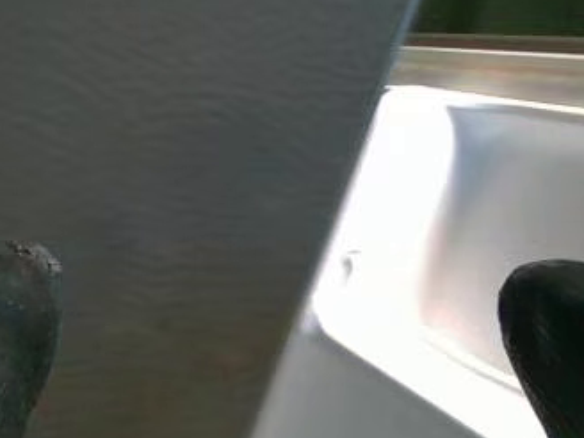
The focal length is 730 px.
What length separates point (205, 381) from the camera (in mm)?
150

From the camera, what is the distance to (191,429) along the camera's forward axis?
5.94 inches

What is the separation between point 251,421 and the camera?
6.02 inches

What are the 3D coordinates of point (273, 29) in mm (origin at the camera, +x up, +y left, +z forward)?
(37, 4, 142)

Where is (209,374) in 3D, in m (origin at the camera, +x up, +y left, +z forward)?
(-0.032, 0.017, 0.150)

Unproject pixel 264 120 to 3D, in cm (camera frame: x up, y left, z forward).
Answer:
(2.0, 0.6, 14.4)

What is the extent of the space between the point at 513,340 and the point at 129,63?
85 mm

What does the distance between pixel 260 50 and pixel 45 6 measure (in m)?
0.04

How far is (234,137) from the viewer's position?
0.471ft

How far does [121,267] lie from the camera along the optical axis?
0.14 meters

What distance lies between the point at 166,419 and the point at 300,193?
0.05m

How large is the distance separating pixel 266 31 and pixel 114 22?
0.096 feet

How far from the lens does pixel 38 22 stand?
134 mm

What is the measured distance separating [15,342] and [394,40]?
0.10 meters

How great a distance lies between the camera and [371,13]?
145 mm

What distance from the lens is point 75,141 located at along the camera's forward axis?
0.14m

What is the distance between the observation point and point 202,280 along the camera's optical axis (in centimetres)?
14.7
